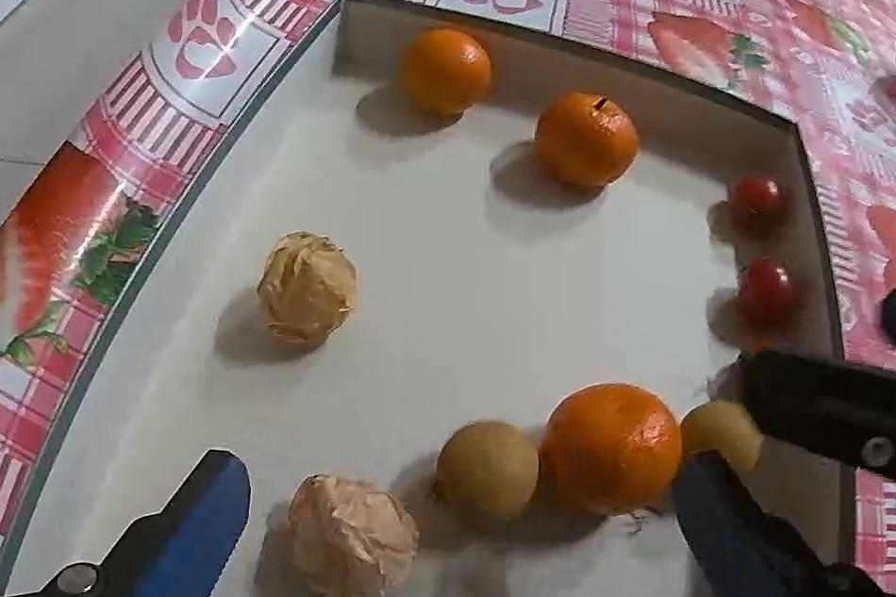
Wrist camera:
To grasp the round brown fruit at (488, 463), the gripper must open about 1.0 inches.
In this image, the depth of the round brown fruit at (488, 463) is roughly 5.2 inches.
